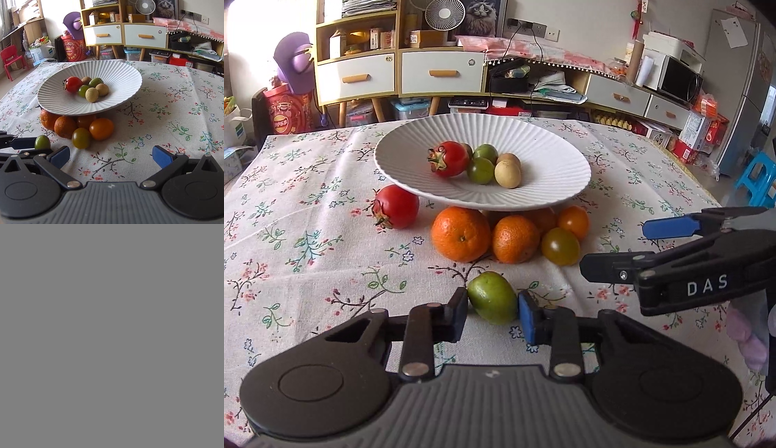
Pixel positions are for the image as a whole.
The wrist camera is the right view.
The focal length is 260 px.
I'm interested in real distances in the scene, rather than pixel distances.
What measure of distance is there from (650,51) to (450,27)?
1.175 meters

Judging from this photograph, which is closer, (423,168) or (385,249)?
(385,249)

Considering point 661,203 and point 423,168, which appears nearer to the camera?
point 423,168

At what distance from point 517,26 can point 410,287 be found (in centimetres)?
143.0

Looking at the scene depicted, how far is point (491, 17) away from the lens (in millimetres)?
960

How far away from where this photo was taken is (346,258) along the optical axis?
0.588ft

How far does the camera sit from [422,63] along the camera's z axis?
0.882m

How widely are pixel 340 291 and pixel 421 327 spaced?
112mm

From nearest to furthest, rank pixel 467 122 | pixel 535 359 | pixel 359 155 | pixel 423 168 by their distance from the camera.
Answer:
pixel 535 359, pixel 423 168, pixel 359 155, pixel 467 122

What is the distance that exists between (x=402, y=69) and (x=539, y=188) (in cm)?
102.2

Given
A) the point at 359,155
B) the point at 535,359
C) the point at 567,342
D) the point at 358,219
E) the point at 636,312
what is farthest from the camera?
the point at 359,155

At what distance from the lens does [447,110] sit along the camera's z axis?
1143 millimetres

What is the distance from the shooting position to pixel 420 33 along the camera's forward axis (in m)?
0.782

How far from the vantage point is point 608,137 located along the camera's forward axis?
0.429 meters

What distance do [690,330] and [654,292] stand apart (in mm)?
126

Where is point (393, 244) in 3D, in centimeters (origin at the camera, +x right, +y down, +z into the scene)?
(-7.9, 0.7, 19.5)

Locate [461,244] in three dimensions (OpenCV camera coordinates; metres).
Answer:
(-0.021, 0.006, 0.172)

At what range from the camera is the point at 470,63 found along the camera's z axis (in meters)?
0.930

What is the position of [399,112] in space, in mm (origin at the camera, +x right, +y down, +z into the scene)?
(-438, -587, 1067)

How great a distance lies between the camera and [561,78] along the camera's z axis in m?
1.099

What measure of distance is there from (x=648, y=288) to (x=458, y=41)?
1.258 meters

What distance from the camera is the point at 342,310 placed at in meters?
0.150

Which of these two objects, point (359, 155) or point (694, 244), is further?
point (359, 155)
